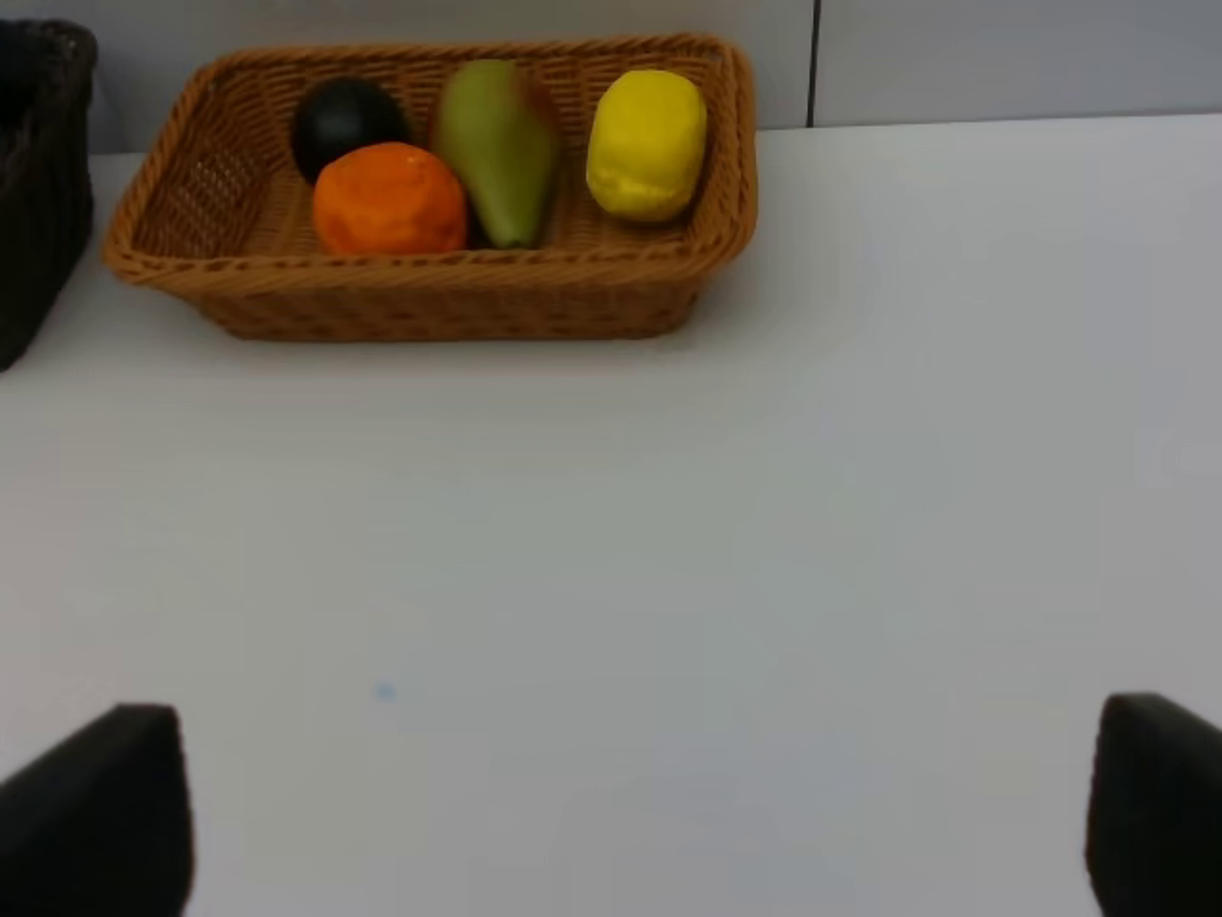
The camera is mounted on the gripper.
How far back from the lens is the tan basket?
1. 52 cm
2. 208 cm
3. 82 cm
4. 131 cm
=> 1.
How far does the tan basket extend at its longest?
1. 15 cm
2. 29 cm
=> 2.
